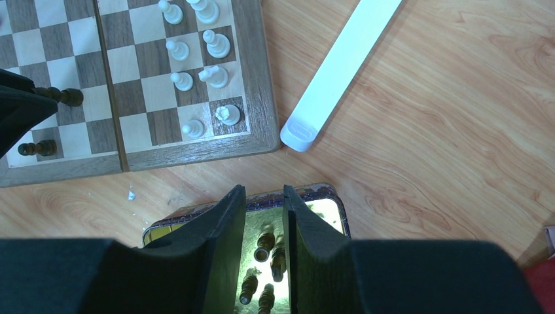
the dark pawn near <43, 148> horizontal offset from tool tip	left by 8.3 inches
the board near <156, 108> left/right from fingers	left by 4.0 inches
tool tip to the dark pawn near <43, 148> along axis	3.6 inches
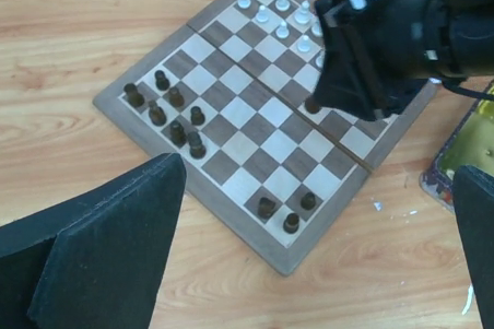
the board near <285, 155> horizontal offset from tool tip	left by 1.6 inches
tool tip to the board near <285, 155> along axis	8.4 inches
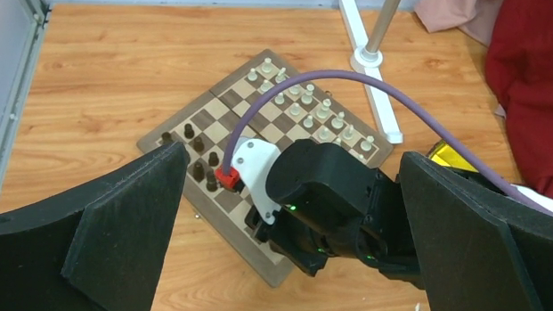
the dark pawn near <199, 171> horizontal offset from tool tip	left by 5.5 inches
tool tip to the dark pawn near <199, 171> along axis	7.8 inches
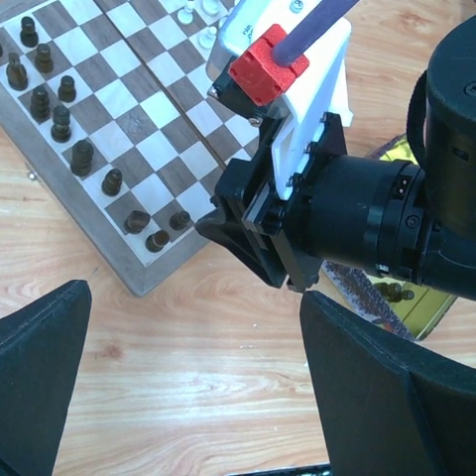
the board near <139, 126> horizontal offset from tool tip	left by 2.2 inches
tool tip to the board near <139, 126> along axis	10.2 inches
